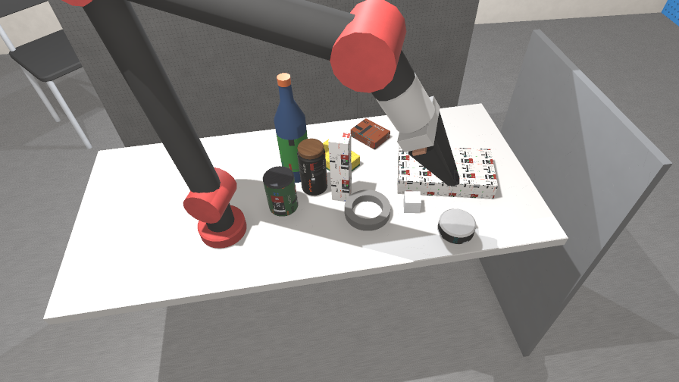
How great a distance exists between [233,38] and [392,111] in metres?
0.836

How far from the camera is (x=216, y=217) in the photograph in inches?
36.61

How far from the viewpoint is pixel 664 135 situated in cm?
232.5

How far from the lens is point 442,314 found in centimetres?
166.5

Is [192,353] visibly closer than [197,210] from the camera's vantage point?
No

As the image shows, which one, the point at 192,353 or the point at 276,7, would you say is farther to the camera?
the point at 192,353

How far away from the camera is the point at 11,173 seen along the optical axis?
2275 millimetres

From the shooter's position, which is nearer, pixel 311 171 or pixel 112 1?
pixel 112 1

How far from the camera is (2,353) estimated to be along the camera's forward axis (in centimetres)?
161.2

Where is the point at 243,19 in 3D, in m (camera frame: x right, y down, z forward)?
(-0.126, -0.225, 0.564)

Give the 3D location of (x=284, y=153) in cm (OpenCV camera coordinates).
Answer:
(-13.8, -9.4, 108.1)

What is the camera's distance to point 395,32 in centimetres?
54.4

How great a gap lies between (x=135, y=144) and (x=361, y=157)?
822 millimetres

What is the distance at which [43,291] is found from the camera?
1.787 meters

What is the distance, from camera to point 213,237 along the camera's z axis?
992mm

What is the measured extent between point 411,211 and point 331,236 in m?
0.208

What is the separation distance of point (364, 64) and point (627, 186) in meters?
0.735

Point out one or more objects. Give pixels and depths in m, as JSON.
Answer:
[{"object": "jar", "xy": [312, 167], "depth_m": 1.035}, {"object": "block", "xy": [411, 201], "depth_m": 1.044}, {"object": "can", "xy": [456, 226], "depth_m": 0.994}]
